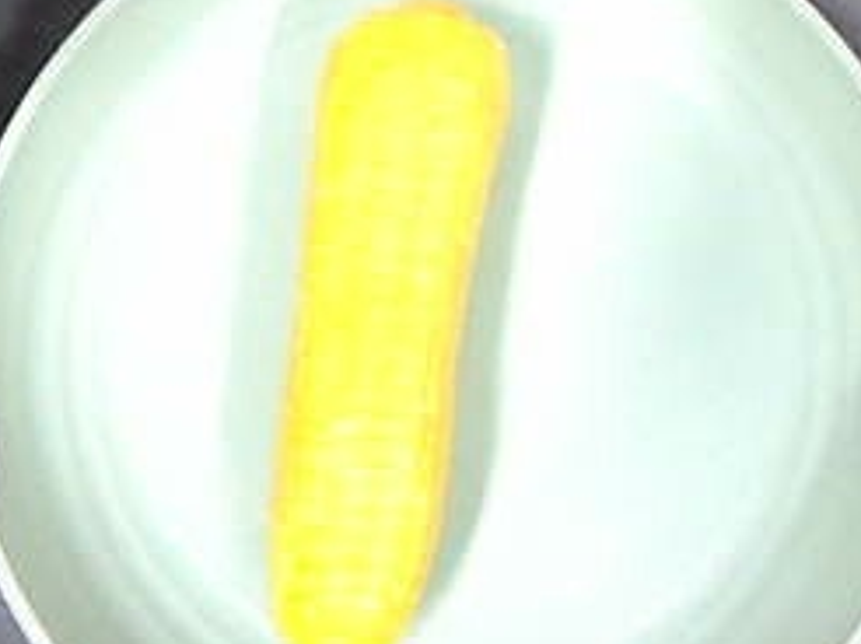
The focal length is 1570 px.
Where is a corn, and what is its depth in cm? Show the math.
Pixel: (386, 316)
Opposite edges: (291, 327), (460, 355)
Apparent span = √((460 - 291)² + (355 - 327)²) = 171 px
True span ≈ 3.4 cm
Depth = focal length · true span / apparent span = 1570 · 3.4 / 171 = 31.2 cm
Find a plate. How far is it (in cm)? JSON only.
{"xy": [708, 316], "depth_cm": 33.7}
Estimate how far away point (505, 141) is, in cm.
34.9
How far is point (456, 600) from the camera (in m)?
0.325
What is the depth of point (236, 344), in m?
0.339
